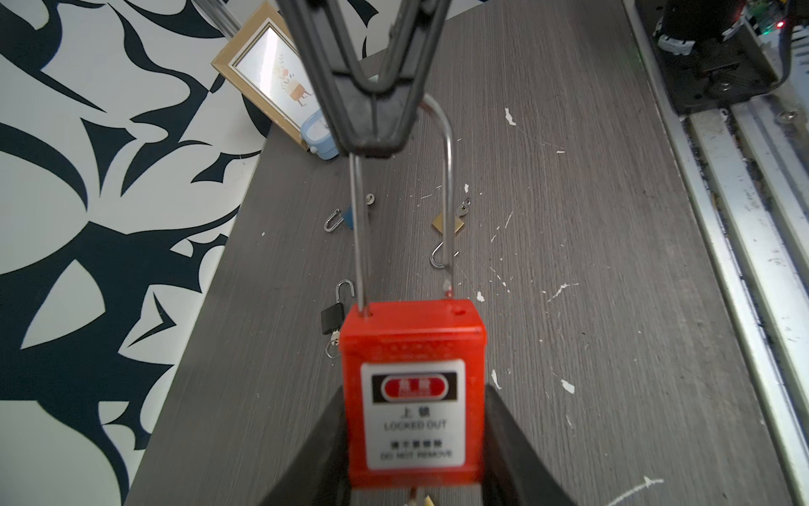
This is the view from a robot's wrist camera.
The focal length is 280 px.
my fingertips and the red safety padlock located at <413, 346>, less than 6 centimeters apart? yes
